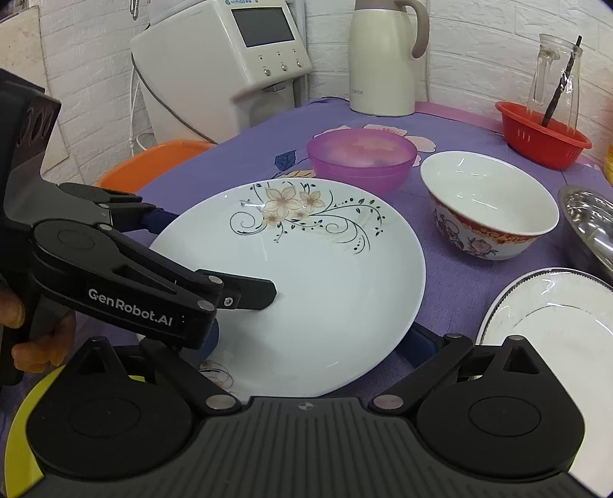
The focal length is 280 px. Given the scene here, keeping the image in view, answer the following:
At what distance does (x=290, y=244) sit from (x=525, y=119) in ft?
1.20

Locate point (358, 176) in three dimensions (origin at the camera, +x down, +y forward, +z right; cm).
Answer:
(-5.5, 20.7, 3.8)

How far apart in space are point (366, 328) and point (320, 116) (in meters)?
0.42

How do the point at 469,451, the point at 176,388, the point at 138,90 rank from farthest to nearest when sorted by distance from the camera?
1. the point at 138,90
2. the point at 176,388
3. the point at 469,451

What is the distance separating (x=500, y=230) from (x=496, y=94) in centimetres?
46.7

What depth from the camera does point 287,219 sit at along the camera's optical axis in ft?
0.62

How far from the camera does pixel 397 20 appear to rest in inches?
13.31

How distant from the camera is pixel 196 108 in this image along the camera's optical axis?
54.9 cm

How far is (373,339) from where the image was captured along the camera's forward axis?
118 mm

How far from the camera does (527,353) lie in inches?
2.64

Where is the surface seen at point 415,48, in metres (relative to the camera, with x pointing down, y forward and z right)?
(-0.318, 0.347, 0.172)

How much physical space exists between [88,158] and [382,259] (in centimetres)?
87.3

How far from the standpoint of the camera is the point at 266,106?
57.7cm

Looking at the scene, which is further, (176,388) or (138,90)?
(138,90)

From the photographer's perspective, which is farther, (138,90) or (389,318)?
(138,90)

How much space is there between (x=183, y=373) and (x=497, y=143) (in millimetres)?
478

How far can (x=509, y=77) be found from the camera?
1.180 feet

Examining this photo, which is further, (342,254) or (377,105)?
(377,105)

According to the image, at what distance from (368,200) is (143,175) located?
0.64m

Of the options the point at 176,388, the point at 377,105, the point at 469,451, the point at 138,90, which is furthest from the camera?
the point at 138,90

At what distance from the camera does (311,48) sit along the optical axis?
0.55 m

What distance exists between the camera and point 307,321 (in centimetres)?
14.3

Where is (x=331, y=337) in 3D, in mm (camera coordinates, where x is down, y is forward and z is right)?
(42, 133, 11)
